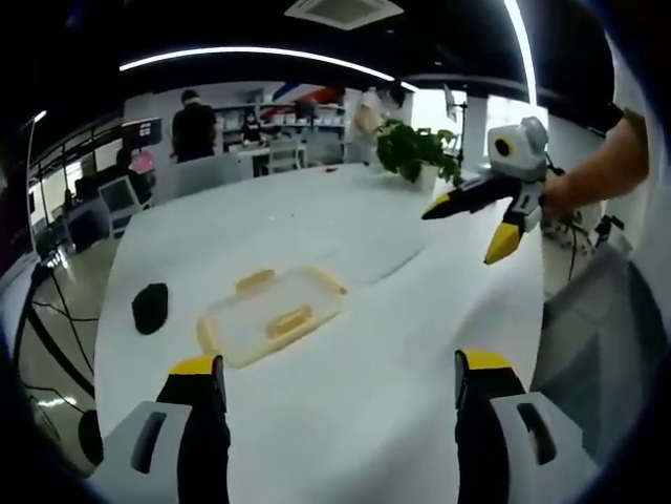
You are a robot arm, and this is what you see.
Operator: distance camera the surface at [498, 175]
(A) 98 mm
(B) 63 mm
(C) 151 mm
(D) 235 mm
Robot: D
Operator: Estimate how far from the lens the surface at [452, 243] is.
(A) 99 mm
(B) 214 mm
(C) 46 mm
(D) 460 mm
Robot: D
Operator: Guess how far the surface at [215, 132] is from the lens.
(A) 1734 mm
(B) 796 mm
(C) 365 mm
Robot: A
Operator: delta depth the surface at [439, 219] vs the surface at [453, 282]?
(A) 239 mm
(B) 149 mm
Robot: A
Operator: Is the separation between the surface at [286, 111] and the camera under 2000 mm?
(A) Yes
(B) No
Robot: B
